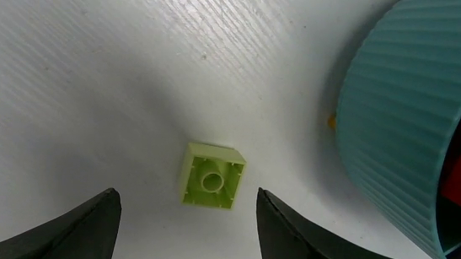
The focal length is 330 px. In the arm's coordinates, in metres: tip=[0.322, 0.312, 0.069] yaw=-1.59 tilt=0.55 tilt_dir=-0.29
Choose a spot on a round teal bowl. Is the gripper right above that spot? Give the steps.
Round teal bowl: pixel (406, 92)
Where the gripper would land: (177, 159)
Offset right in the picture: about 0.087 m
Offset up in the picture: about 0.048 m
Picture right, in the arm's axes = (cos(yaw), sin(yaw)) = (cos(-1.59), sin(-1.59)) = (-0.019, -1.000)
Picture up, in the arm's axes = (-sin(yaw), cos(yaw)) = (1.000, -0.019)
Move = offset right * picture right + offset up * picture up = 0.087 * (-0.019, -1.000) + 0.048 * (1.000, -0.019) = (0.046, -0.088) m
New position = tip + move = (0.322, 0.312) + (0.046, -0.088) = (0.368, 0.224) m
Distance to move = sqrt(0.046^2 + (-0.088)^2) = 0.099 m
Lined up (within 0.02 m)? 0.099 >= 0.02, so no
